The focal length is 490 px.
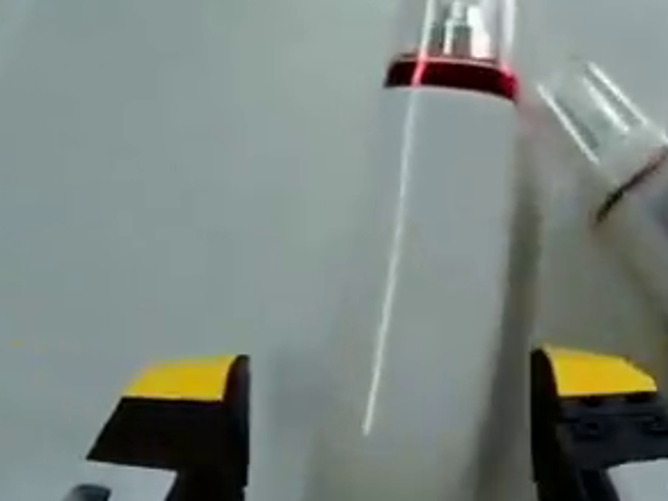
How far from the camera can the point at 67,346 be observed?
6.46 inches

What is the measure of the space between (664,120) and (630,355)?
0.082 metres

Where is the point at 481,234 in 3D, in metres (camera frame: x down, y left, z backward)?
(-0.003, -0.034, -0.109)

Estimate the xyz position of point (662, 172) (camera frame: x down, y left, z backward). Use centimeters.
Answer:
(-1.6, -8.3, -10.1)

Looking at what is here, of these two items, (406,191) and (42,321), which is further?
(42,321)

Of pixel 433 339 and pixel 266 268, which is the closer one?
pixel 433 339

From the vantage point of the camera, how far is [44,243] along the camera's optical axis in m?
0.178

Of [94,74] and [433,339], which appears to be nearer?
[433,339]

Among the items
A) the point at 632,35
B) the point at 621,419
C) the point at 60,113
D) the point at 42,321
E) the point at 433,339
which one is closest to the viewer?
the point at 621,419

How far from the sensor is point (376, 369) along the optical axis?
0.101 m

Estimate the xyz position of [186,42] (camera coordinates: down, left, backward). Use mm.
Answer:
(-86, 65, -187)

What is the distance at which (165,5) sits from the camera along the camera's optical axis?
197 millimetres

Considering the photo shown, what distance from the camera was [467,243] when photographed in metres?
0.108

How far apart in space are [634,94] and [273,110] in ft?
0.428

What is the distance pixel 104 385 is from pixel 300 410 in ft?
0.242

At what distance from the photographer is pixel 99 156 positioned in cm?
18.2

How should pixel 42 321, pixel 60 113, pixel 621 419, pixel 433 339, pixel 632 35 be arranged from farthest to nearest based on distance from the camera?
pixel 60 113 → pixel 42 321 → pixel 632 35 → pixel 433 339 → pixel 621 419

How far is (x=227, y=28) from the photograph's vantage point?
0.602 feet

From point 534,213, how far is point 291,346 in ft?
0.276

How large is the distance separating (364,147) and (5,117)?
0.629 ft

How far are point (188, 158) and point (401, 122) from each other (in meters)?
0.090

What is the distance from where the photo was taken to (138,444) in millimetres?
79

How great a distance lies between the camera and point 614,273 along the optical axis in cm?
12.9
